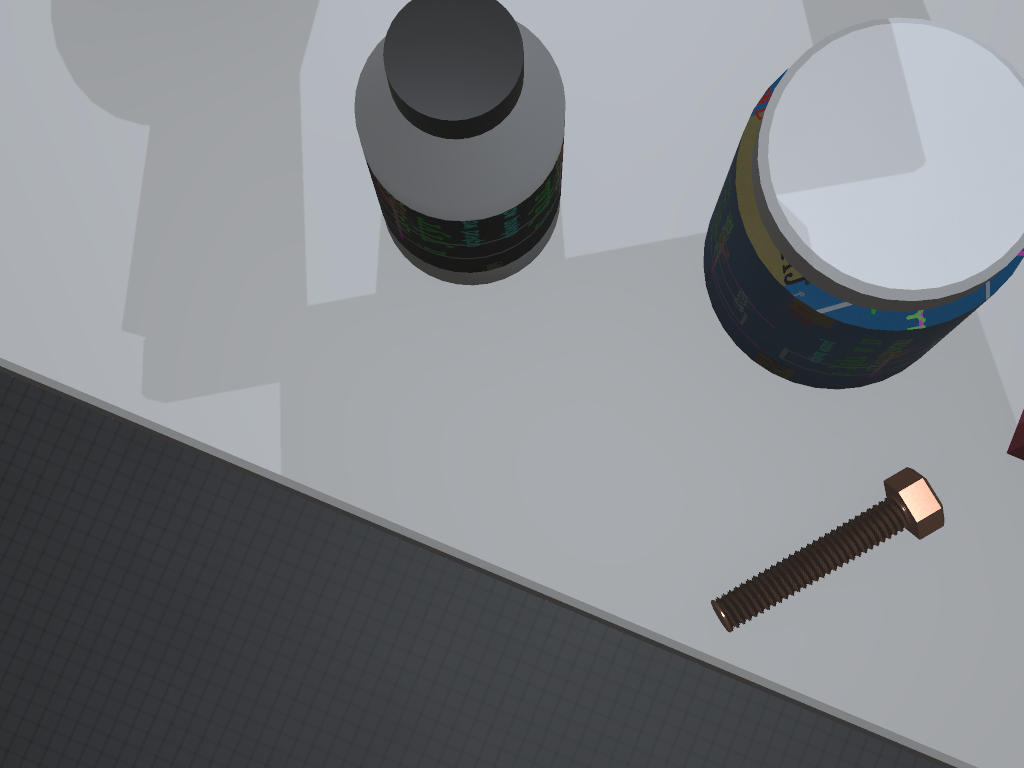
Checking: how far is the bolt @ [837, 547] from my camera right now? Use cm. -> The bolt @ [837, 547] sits about 46.2cm away.
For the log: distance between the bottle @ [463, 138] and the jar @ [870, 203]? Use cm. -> My estimate is 8.9cm.
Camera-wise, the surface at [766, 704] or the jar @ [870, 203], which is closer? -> It looks like the jar @ [870, 203] is nearer.
